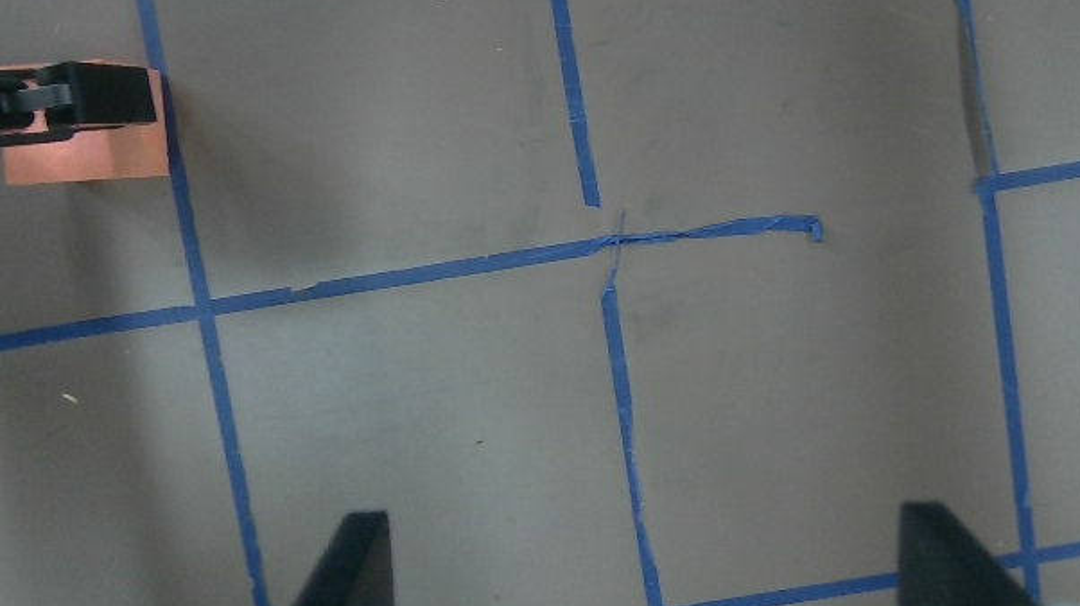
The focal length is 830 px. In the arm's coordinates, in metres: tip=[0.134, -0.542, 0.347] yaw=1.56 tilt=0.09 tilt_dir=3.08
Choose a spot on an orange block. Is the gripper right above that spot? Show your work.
Orange block: pixel (133, 151)
Going straight down, the gripper lands at: (601, 312)
Gap right in the picture: about -0.262 m
Gap up in the picture: about 0.103 m
Picture right, in the arm's axes = (cos(yaw), sin(yaw)) = (cos(1.56), sin(1.56)) = (0.011, 1.000)
Picture up, in the arm's axes = (-sin(yaw), cos(yaw)) = (-1.000, 0.011)
Move = gap right * picture right + gap up * picture up = -0.262 * (0.011, 1.000) + 0.103 * (-1.000, 0.011) = (-0.106, -0.261) m
New position = tip + move = (0.134, -0.542) + (-0.106, -0.261) = (0.028, -0.803) m
Length of the move = sqrt((-0.106)^2 + (-0.261)^2) = 0.282 m
Lined up (within 0.02 m)? 0.282 >= 0.02, so no
